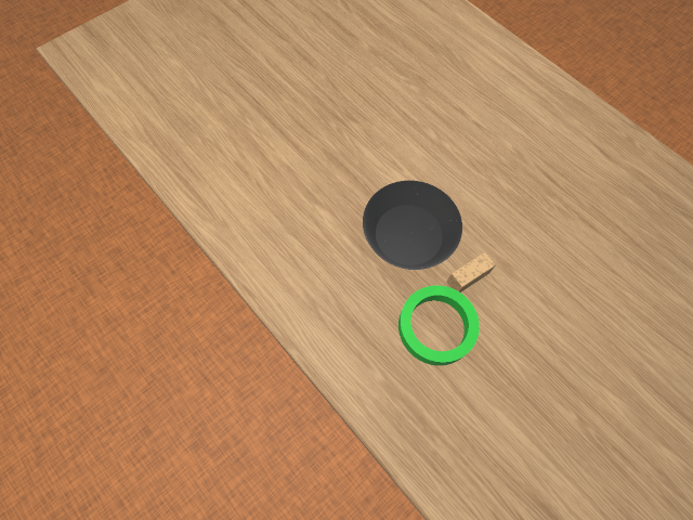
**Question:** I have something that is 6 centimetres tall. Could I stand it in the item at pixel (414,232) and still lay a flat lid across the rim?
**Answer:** No

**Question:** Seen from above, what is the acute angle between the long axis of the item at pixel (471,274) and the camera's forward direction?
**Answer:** 55 degrees

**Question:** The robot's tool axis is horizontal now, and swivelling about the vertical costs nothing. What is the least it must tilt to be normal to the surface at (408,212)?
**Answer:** 90 degrees

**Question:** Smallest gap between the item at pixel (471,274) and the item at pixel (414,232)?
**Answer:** 2 centimetres

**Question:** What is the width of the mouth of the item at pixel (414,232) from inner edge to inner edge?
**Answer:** 14 centimetres

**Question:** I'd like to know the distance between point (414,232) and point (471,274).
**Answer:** 11 centimetres

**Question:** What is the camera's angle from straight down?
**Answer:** 23 degrees

